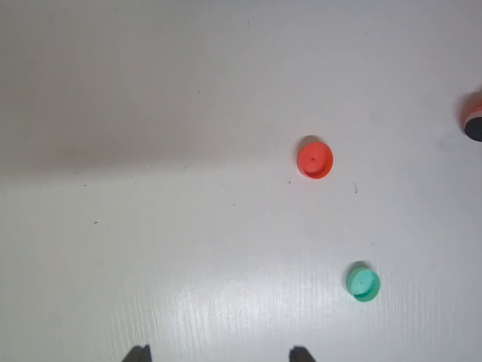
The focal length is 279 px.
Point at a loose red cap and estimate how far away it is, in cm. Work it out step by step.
Location: (313, 159)
Edges: (299, 169), (332, 152)
Size in pixels = sqrt((332 - 299)^2 + (169 - 152)^2) = 37 px
Physical size ≈ 2.8 cm
Depth = focal length * physical size / size in pixels = 279 * 2.8 / 37 = 21.1 cm
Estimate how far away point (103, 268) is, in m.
0.206
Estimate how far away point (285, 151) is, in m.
0.214
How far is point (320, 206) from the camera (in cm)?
22.4
